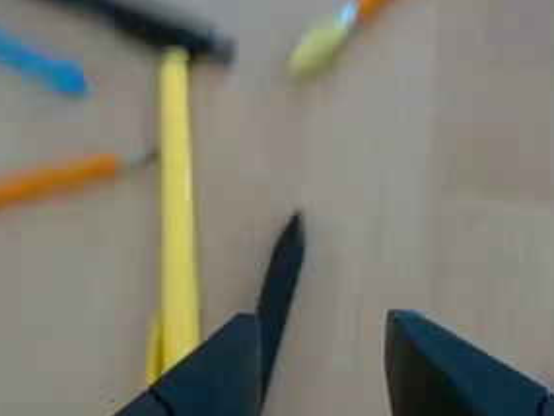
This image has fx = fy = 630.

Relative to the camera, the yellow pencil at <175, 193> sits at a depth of 205 mm.
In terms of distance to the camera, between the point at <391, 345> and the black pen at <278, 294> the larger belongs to the black pen at <278, 294>.
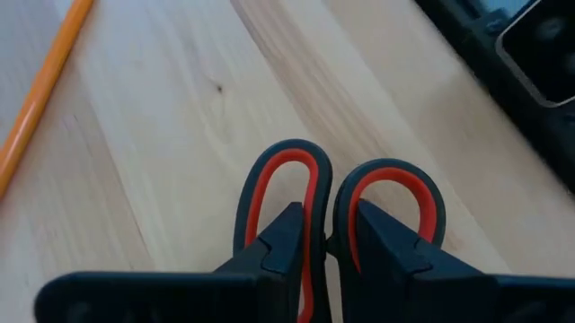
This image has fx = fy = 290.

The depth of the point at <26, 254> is 134 mm.
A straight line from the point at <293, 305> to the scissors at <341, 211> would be 36 mm long.
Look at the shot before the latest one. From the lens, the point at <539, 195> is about 217 mm away.
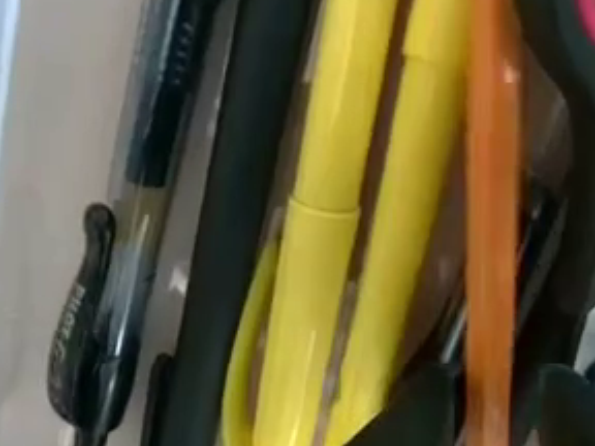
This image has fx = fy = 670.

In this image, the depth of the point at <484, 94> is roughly 87 mm.
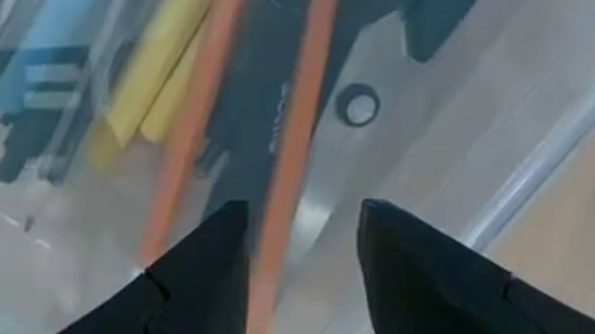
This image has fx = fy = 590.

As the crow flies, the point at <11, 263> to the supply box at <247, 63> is 87 mm.
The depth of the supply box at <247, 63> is 142 mm.
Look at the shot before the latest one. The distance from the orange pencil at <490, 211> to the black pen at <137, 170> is 53 mm.
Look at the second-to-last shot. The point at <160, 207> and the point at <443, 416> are 56 mm apart.
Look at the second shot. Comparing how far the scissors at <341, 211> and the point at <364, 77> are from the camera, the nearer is the scissors at <341, 211>.
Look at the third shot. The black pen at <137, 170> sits 107 mm from the camera.
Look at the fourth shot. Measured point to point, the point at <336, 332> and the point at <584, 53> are 96 mm apart.
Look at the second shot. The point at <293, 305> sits 77 mm from the camera.
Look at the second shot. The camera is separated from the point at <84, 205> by 139 mm.
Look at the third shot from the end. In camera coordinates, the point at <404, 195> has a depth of 134 mm.
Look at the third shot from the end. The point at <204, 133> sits 148 mm from the camera.
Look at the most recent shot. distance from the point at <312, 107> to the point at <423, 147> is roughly 31 mm
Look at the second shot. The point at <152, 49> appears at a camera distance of 162 mm.
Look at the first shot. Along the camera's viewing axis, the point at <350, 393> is 195 mm out.
